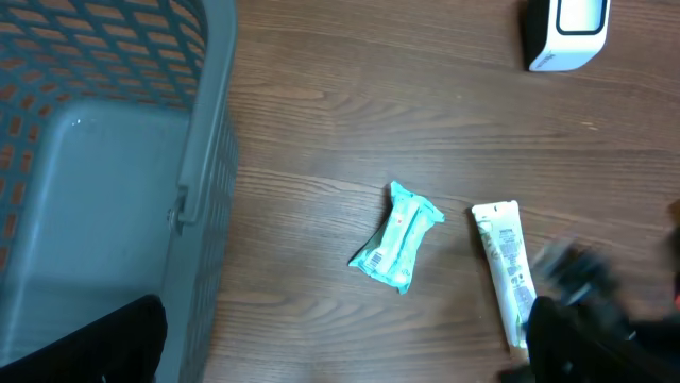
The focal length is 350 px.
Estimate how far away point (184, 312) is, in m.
0.20
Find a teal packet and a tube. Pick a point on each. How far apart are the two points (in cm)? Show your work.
Teal packet: pixel (396, 236), depth ≈ 44.4 cm
Tube: pixel (505, 265), depth ≈ 45.5 cm
Difference across the image ≈ 15.1 cm
Depth difference = 45.5 − 44.4 = 1.1 cm
Straight-line distance = √(difference across the image² + depth difference²) = √(15.1² + 1.1²) = 15.1 cm
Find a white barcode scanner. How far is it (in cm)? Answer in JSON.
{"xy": [564, 30], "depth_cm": 46.8}
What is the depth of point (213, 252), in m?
0.34
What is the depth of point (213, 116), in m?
0.20
